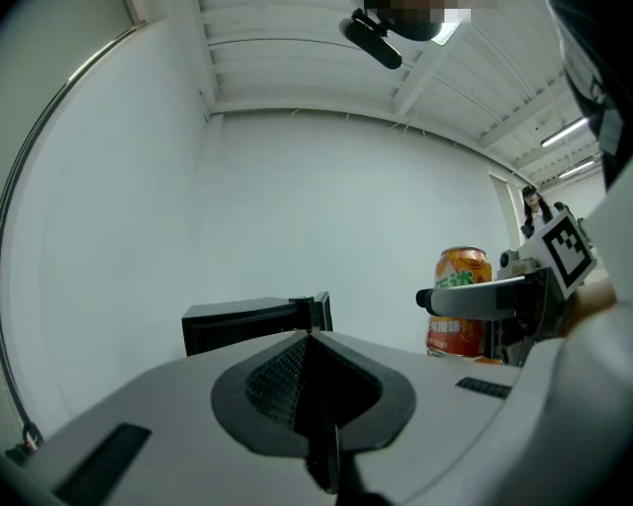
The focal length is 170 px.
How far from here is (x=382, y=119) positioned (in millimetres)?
1557

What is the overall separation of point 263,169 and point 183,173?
2.006ft

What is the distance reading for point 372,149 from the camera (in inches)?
57.48

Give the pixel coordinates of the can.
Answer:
(457, 335)

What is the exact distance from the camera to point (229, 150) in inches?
46.92

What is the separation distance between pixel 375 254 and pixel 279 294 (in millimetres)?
814

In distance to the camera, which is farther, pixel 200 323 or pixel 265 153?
pixel 265 153

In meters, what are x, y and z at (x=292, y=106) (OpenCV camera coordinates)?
(-0.205, -1.404, 1.257)

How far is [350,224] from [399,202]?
576 mm

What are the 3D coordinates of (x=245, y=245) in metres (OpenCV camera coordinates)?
(-0.514, -0.054, 1.137)

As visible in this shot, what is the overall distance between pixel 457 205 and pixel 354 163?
4.412 ft

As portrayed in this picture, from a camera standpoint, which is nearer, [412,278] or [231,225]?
[231,225]

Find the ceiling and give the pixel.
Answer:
(313, 42)

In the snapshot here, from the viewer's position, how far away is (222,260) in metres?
1.088

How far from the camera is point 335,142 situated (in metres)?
1.390

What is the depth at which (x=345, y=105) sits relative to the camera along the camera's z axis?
1297mm

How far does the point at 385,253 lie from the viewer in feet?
4.407

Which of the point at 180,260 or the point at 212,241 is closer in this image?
the point at 180,260

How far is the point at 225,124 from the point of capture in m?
1.210
